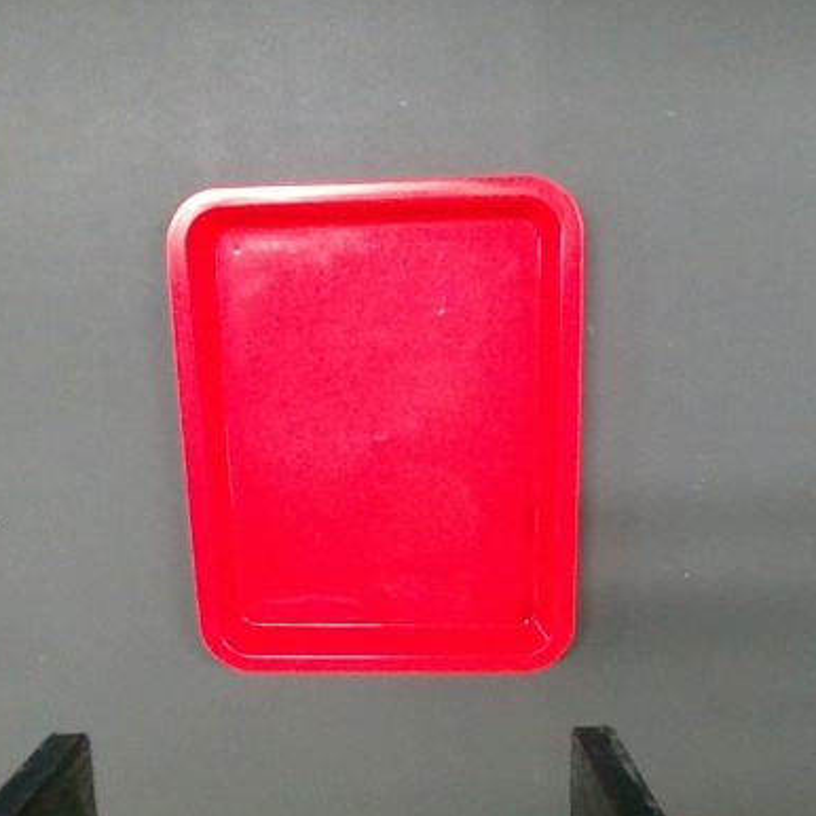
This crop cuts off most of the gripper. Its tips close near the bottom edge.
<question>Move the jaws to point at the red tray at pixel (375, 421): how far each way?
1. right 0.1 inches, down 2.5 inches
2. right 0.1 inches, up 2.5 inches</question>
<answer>2. right 0.1 inches, up 2.5 inches</answer>
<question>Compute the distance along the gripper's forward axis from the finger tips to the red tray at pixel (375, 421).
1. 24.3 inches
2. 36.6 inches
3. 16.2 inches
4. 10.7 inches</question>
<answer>3. 16.2 inches</answer>
